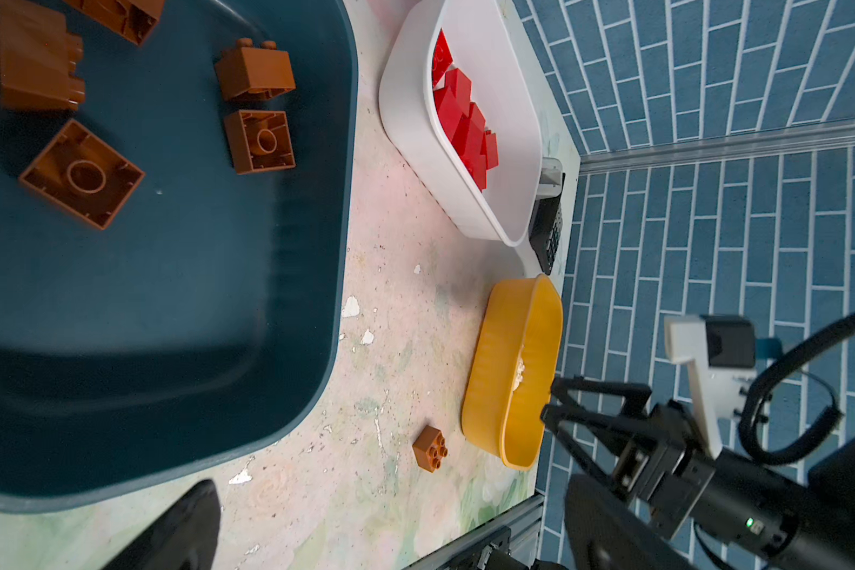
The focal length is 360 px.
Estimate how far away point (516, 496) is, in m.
0.677
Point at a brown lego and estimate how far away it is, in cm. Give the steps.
Position in the image: (78, 173)
Endpoints: (59, 207), (106, 143)
Span in pixels = sqrt((106 - 59)**2 + (207 - 143)**2) = 79 px
Real span ~ 3.4 cm
Distance from the camera = focal length * real span / span in pixels = 360 * 3.4 / 79 = 15.5 cm
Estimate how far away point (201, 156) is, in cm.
21.3
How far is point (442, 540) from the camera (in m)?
0.473
